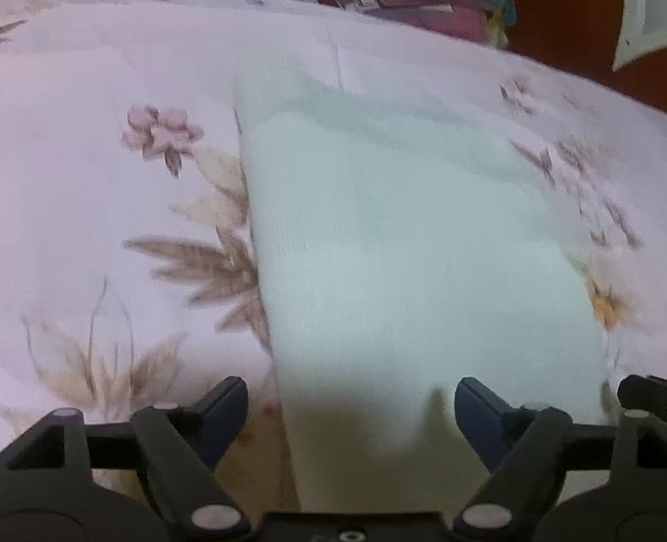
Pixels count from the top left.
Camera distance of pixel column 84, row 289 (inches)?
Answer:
roughly 7.2 in
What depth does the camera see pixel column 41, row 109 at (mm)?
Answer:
roughly 238 mm
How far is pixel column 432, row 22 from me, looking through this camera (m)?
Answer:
roughly 1.189 m
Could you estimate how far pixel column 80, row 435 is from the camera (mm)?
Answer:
roughly 83 mm
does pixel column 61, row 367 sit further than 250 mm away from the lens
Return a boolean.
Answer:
false
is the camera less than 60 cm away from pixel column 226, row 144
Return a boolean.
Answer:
true
